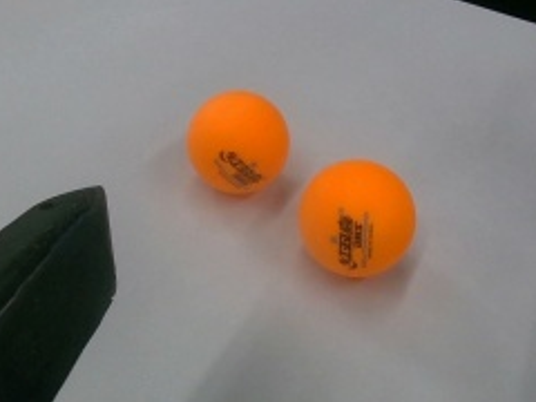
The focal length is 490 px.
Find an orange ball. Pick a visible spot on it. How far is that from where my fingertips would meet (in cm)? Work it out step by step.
Where the fingertips would meet: pixel (329, 206), depth ≈ 11.4 cm
Orange ball: pixel (358, 211), depth ≈ 15.0 cm
Ahead = object depth - fingertip depth = 15.0 - 11.4 = 3.6 cm
Right of the fingertips ≈ 1.2 cm
Down from the fingertips ≈ 0.4 cm
Total distance = √(ahead² + right² + down²) = √(3.6² + 1.2² + 0.4²) = 3.8 cm
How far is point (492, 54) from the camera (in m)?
0.31
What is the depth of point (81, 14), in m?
0.30
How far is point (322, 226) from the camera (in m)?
0.15
